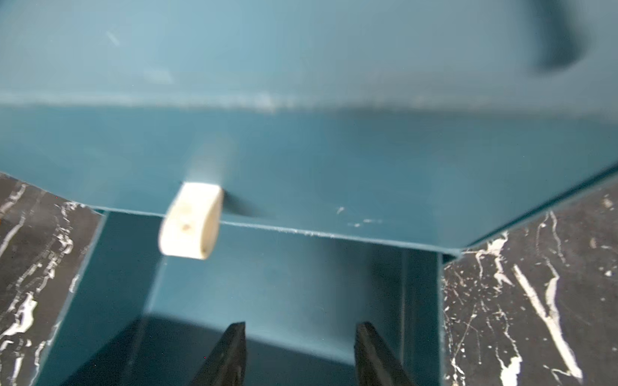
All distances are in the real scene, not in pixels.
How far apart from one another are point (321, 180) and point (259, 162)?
0.055ft

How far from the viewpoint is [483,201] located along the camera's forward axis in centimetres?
6.3

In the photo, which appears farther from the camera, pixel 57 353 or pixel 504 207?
pixel 57 353

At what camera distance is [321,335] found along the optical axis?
0.164 meters

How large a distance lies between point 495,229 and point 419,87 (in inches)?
2.17

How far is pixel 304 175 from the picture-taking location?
0.066 metres

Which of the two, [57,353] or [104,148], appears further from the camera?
[57,353]

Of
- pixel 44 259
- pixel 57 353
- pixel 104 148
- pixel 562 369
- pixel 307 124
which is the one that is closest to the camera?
pixel 307 124

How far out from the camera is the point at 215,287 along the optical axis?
18.0 centimetres

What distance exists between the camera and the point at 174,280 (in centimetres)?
18.4

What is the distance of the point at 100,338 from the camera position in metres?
0.150

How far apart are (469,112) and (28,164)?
0.459 feet

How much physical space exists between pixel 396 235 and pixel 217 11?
8.5 cm

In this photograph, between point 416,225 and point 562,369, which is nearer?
point 416,225

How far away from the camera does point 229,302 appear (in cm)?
17.5

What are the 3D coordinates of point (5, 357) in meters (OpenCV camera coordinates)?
(-0.327, 0.165, 0.260)

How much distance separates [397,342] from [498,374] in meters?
0.117

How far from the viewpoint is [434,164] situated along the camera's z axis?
53 millimetres

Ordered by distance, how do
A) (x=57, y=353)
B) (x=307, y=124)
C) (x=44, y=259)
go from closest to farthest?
(x=307, y=124) → (x=57, y=353) → (x=44, y=259)

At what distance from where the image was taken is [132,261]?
16.8 cm

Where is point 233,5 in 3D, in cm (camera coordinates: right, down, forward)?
(-1.9, -4.3, 6.2)

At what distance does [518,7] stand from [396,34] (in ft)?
0.070

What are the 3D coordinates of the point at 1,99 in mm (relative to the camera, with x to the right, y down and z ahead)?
(-77, -22, 60)
